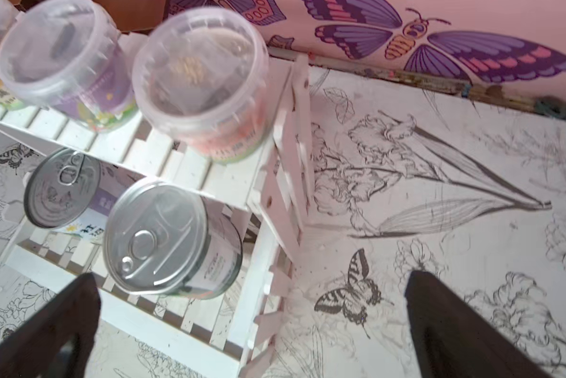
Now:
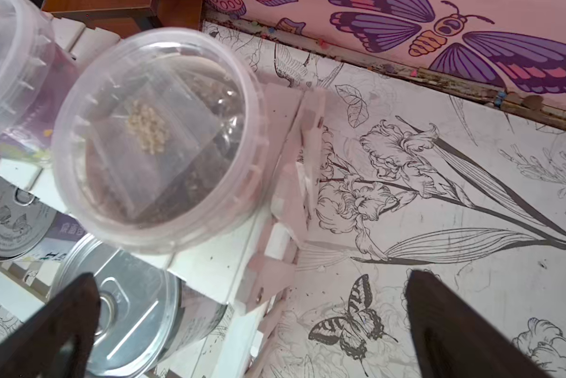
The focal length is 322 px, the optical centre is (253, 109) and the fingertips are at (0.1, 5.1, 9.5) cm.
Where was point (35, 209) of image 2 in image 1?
[78, 186]
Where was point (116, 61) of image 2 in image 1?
[166, 32]
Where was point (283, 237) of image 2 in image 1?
[286, 184]
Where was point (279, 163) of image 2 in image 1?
[279, 105]
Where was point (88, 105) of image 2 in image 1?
[149, 62]
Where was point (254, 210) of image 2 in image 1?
[262, 140]
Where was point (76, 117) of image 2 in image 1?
[143, 67]
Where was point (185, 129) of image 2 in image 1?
[216, 67]
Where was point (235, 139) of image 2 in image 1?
[248, 66]
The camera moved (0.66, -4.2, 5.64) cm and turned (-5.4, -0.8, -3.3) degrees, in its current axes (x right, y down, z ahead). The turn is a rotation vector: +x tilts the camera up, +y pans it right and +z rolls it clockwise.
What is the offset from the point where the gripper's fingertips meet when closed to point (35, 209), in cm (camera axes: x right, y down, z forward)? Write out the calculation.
Same point in image 1: (78, 186)
Lens distortion: small
Corrected for the turn = (78, 186) rotated by (5.4, 0.8, 3.3) degrees = (83, 144)
Disparity in y = 144 - 209 = -65 px
Pixels from centre = 144 - 109 = 35 px
Depth = (focal length · move down - pixels from centre · move ahead) / disparity = (322 · (-4.2) - 35 · 5.64) / (-65) = (-1352.4 - 197.4) / (-65) = -1549.8 / (-65) = 23.8 cm
Right of the camera ≈ -16.1 cm
Down from the camera ≈ 6.9 cm
From the fingertips = (right, down, depth) - fingertips = (-16.1, 6.9, 23.8) - (0.1, 5.1, 9.5) = (-16.2, 1.8, 14.3) cm
Between the fingers? no
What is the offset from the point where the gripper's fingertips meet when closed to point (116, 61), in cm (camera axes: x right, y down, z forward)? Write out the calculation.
Same point in image 1: (166, 32)
Lens distortion: small, but non-square pixels can throw off triangulation
Depth ≈ 11.3 cm
Right of the camera = (x - centre x) · depth / focal length = (116 - 253) · 11.3 / 322 = -4.8 cm
Down from the camera = (y - centre y) · depth / focal length = (61 - 109) · 11.3 / 322 = -1.7 cm
From the fingertips = (right, down, depth) - fingertips = (-4.8, -1.7, 11.3) - (0.1, 5.1, 9.5) = (-4.9, -6.8, 1.8) cm
Between the fingers? no
